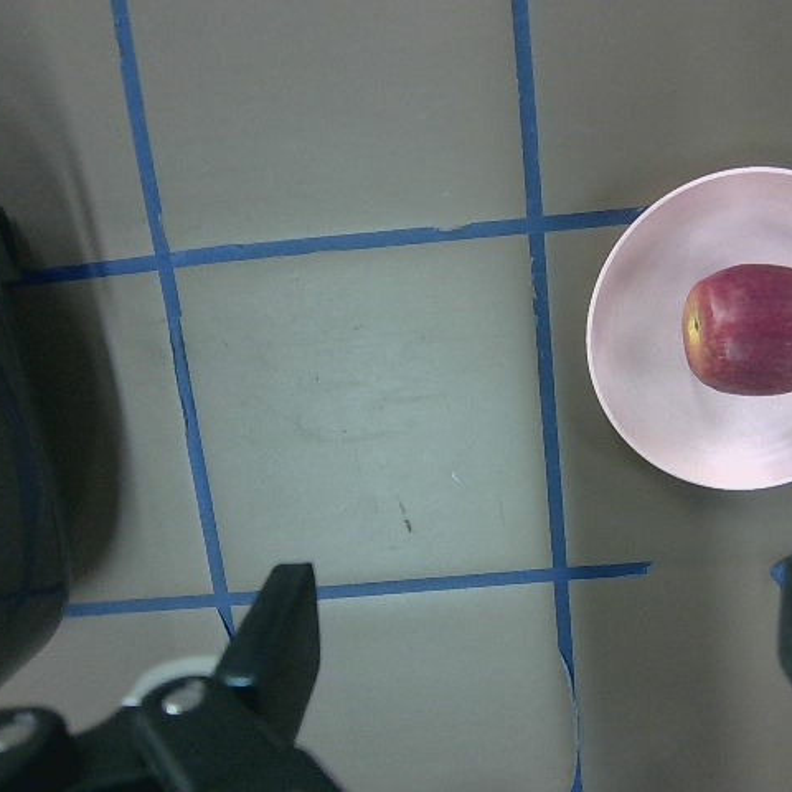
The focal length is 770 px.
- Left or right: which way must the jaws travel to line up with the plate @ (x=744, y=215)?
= right
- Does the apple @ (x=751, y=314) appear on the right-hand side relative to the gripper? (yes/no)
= Yes
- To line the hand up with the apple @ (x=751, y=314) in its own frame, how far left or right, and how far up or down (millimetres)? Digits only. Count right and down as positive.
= [122, -27]
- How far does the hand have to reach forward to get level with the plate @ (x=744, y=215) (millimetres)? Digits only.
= 337
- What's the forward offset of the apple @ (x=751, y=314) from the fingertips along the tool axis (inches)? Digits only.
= 10.6
